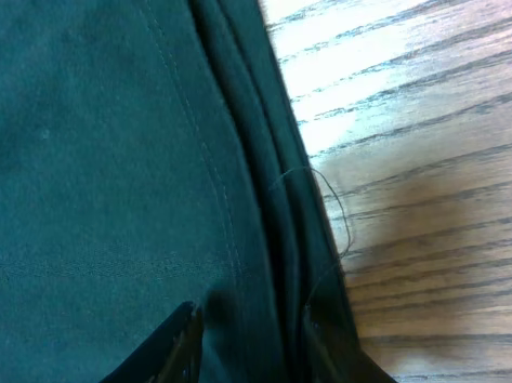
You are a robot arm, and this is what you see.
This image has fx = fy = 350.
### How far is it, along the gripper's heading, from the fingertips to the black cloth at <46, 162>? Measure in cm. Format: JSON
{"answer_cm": 4.4}

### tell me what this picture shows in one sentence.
a dark teal piece of fabric with stitched seams and a loose thread lies on a wood-grain surface, with dark gripper fingers at the bottom edge.

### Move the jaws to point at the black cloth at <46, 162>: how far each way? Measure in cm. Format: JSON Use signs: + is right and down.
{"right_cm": -7.1, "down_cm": -3.0}

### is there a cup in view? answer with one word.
no

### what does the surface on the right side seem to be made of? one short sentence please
it seems to be made of wood, with a visible grain.

